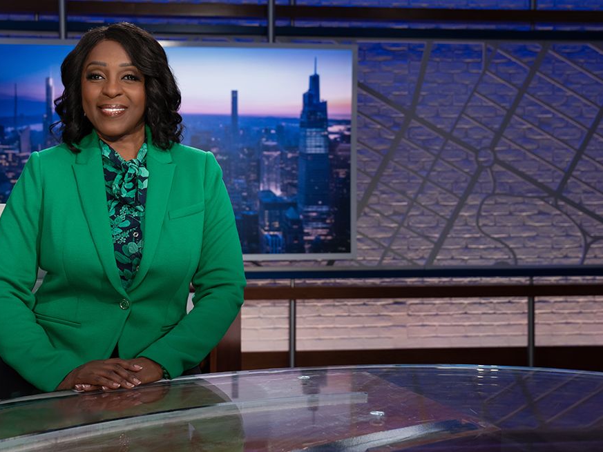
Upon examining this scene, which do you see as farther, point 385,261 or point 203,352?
point 385,261

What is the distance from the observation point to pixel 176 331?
1.56m

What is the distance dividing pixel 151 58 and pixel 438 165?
9.56 ft

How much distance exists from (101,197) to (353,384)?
664mm

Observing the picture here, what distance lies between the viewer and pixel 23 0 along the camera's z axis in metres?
3.90

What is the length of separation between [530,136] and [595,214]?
0.57 m

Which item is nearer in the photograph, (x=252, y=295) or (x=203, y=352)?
(x=203, y=352)

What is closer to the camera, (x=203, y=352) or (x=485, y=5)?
(x=203, y=352)

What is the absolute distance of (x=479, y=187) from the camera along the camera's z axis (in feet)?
14.2

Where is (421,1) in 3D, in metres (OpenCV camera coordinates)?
(0.65, -1.23, 4.32)

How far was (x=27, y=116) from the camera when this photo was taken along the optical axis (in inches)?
150

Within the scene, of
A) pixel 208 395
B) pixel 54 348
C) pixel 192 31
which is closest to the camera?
pixel 208 395

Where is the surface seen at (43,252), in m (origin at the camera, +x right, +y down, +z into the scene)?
(-0.52, 0.05, 1.58)

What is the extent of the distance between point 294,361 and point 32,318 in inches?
115

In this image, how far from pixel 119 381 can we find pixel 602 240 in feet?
12.1

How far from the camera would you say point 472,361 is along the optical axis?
450 centimetres

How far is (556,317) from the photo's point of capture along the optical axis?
455 centimetres

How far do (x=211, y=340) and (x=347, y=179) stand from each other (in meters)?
2.55

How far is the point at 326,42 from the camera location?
415 cm

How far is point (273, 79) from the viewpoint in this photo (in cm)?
396

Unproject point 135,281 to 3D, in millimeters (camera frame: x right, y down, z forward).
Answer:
(-333, 112, 1570)

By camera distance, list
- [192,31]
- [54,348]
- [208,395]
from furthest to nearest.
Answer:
[192,31]
[54,348]
[208,395]

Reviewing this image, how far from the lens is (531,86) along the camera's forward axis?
14.1 feet
